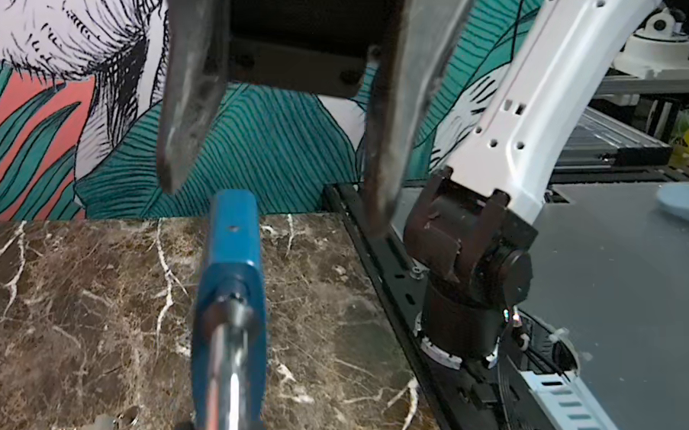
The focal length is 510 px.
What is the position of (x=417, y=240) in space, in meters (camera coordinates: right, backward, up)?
(0.053, -0.445, -0.017)

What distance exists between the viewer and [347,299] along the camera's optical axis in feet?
1.821

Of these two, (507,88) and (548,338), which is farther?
(548,338)

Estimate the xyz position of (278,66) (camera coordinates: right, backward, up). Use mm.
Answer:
(-25, -188, 52)

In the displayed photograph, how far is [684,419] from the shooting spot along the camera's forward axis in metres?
0.491

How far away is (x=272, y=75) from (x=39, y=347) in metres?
0.383

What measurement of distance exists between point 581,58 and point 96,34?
1.663ft

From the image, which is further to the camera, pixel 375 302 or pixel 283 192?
pixel 283 192

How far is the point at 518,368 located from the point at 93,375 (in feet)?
1.197

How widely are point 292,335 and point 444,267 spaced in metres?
0.155

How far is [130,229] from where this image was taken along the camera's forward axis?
0.606 meters

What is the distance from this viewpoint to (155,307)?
49.8 centimetres

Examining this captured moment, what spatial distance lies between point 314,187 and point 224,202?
24.25 inches

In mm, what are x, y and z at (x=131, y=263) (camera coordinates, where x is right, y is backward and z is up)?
(-240, -550, -52)

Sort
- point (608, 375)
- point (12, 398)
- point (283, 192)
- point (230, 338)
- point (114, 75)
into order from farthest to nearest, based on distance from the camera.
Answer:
point (283, 192) → point (114, 75) → point (608, 375) → point (12, 398) → point (230, 338)

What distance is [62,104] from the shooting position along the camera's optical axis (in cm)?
60.0

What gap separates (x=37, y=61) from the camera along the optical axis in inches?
22.33

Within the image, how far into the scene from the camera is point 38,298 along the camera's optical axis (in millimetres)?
480

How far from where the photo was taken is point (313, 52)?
7.25 inches

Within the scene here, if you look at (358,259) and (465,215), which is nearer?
(465,215)

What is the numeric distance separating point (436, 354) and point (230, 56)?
36.1 centimetres

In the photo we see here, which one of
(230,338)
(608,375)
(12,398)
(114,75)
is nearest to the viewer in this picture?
(230,338)

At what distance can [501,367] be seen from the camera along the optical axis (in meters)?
0.481
